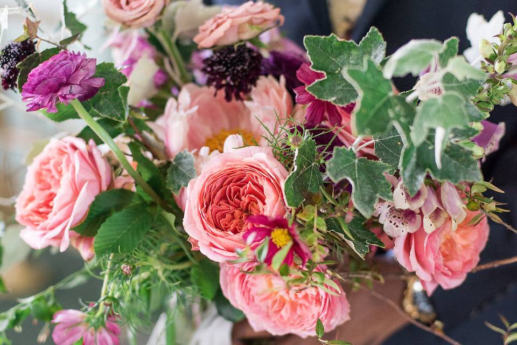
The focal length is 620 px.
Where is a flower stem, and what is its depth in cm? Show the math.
Pixel: (118, 154)
Edge pixels: (72, 100), (169, 211)
Apparent size = sqrt((169 - 72)**2 + (211 - 100)**2) = 147 px
Physical size ~ 9.9 cm
Depth = focal length * physical size / apparent size = 620 * 9.9 / 147 = 41.8 cm
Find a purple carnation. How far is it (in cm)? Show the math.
Pixel: (61, 81)
Edge pixels: (21, 96), (95, 68)
Apparent size = sqrt((95 - 21)**2 + (96 - 68)**2) = 79 px
Physical size ~ 4.9 cm
Depth = focal length * physical size / apparent size = 620 * 4.9 / 79 = 38.5 cm
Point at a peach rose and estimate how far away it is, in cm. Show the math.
Pixel: (283, 303)
Edge pixels: (221, 287), (347, 319)
Apparent size = sqrt((347 - 221)**2 + (319 - 287)**2) = 130 px
Physical size ~ 9.2 cm
Depth = focal length * physical size / apparent size = 620 * 9.2 / 130 = 43.9 cm
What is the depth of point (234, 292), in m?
0.438
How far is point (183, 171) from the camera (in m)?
0.430
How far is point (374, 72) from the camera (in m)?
0.324
